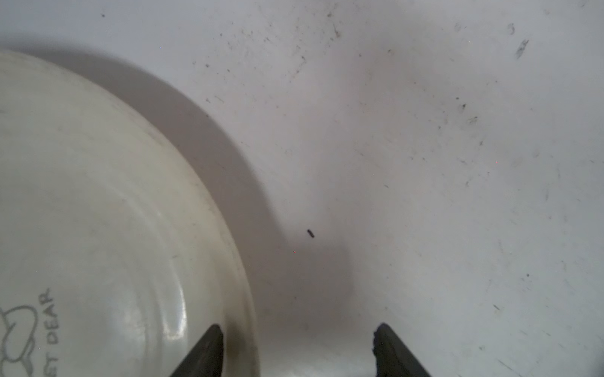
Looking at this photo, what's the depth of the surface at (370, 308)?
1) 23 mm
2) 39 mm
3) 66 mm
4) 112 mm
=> 4)
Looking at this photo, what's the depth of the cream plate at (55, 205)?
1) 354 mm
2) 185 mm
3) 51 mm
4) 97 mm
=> 4)
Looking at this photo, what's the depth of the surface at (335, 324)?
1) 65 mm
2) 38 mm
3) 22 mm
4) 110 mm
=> 4)
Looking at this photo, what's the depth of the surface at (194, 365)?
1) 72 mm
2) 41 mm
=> 1)
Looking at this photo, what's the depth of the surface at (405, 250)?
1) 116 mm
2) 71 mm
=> 1)
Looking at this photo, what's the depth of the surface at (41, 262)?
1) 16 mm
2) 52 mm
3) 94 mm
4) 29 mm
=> 3)
